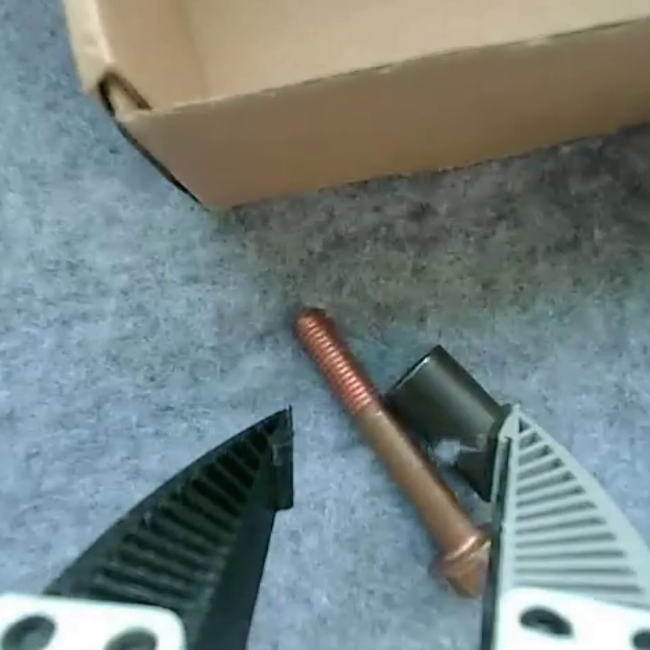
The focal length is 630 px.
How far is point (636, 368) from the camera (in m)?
0.14
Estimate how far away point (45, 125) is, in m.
0.16
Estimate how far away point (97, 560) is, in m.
0.09
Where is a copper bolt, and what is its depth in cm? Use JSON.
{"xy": [368, 418], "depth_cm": 14.0}
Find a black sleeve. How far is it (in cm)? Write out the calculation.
Location: (445, 400)
Opposite edges: (437, 446), (486, 392)
Apparent span = √((486 - 437)² + (446 - 392)²) = 73 px
Real span ≈ 1.6 cm
Distance = focal length × real span / apparent span = 630 × 1.6 / 73 = 13.8 cm
